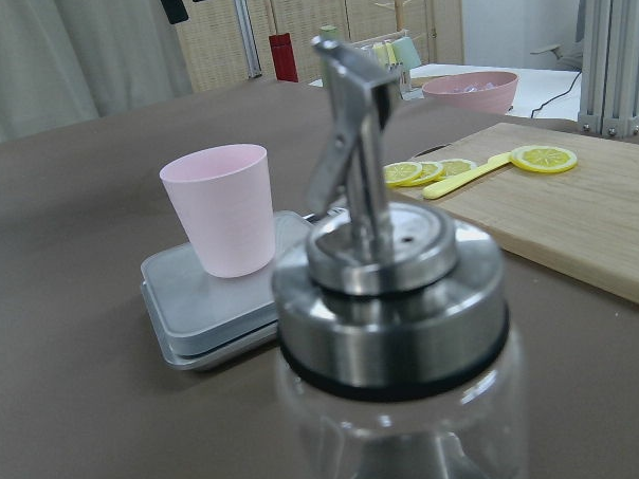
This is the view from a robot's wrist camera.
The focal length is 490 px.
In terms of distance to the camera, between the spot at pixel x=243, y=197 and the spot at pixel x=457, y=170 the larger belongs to the spot at pixel x=457, y=170.
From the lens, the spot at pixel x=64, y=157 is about 40.4 in away.
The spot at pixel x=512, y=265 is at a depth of 15.2 in.
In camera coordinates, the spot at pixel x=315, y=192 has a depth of 6.6 in.
